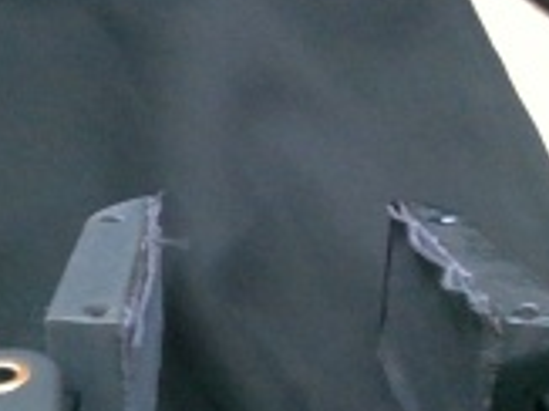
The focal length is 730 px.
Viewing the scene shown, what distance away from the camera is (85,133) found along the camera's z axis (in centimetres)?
16.9

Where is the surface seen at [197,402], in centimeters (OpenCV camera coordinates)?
(-1.6, 4.0, 14.6)

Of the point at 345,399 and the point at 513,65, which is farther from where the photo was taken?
the point at 513,65

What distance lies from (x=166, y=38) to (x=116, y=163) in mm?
39

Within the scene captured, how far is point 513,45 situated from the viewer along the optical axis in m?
0.217

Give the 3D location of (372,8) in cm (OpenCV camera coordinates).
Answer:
(2.6, -5.3, 20.5)

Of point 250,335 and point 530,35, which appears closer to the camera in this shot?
point 250,335

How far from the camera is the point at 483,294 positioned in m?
0.081

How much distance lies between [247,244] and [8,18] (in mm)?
79

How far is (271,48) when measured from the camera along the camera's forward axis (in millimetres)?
193

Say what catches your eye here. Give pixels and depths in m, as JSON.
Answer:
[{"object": "dark cloth", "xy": [197, 65], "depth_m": 0.185}]

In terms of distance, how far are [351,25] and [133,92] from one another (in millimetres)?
64

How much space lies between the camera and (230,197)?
171 mm

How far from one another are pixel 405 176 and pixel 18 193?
9.4 centimetres

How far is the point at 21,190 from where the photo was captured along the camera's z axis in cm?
15.8

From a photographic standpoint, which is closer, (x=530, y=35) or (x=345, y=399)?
(x=345, y=399)

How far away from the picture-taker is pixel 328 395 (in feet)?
0.500

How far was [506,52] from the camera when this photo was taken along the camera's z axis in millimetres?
215
